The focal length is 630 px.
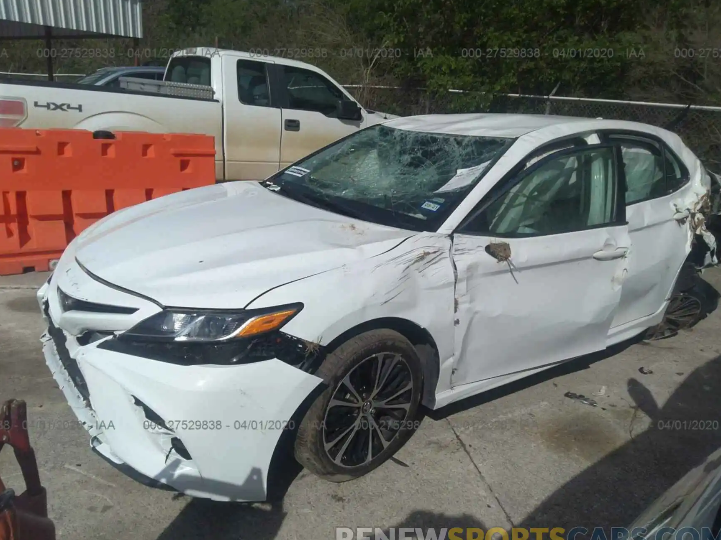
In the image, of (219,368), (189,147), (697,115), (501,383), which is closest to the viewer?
(219,368)

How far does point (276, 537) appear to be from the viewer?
269 centimetres

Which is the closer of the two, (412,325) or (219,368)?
(219,368)

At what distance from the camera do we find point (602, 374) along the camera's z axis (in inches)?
172

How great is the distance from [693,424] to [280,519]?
256 cm

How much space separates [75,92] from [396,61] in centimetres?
821

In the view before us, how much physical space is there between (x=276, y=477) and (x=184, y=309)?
1.04 m

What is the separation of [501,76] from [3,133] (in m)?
9.30

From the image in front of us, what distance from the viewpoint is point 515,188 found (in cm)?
340

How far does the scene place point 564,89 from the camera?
13.1m

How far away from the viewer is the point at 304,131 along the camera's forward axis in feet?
26.7

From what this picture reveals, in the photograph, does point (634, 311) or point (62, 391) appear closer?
point (62, 391)

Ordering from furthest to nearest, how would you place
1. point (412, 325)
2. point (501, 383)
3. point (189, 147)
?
point (189, 147)
point (501, 383)
point (412, 325)

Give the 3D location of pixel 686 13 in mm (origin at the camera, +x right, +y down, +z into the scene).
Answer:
(6233, -4918, 12298)

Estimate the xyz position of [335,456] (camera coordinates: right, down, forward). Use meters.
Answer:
(-0.11, 0.85, 2.88)

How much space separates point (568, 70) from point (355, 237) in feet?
36.2

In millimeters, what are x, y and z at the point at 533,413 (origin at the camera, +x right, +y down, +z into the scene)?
(1027, 853, 3795)

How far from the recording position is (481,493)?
9.98 feet

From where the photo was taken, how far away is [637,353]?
476 centimetres

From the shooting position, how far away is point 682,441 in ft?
11.9

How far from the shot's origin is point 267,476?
265 cm

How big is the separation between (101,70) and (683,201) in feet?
30.2

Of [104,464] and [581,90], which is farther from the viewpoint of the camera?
[581,90]
